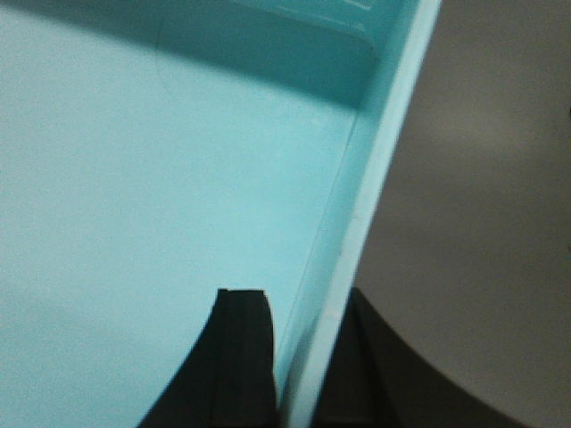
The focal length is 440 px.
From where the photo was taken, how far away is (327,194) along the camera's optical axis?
0.200 metres

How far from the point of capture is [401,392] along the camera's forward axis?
0.247 ft

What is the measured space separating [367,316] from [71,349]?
0.497ft

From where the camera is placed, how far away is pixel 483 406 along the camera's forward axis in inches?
2.80

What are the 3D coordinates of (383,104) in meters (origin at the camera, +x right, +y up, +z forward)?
(0.032, 0.031, 0.145)

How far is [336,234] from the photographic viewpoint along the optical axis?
0.145 m

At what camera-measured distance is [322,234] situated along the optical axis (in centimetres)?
18.7

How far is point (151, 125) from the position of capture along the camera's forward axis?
19.9cm

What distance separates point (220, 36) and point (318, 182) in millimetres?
81

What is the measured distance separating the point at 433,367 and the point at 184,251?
136 mm

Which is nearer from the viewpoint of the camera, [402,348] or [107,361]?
[402,348]

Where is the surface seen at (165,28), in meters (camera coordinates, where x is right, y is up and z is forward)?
(-0.055, 0.080, 0.207)

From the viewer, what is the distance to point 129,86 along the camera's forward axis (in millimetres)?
203

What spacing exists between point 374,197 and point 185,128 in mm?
108

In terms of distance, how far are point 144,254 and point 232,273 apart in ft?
0.130

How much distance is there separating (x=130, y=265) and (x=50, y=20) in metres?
0.124

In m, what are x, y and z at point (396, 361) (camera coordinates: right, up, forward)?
(0.021, -0.031, 0.084)

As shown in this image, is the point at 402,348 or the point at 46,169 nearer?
the point at 402,348

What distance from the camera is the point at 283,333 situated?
207 millimetres

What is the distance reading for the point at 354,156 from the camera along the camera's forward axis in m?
0.175

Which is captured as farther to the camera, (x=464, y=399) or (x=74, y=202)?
(x=74, y=202)
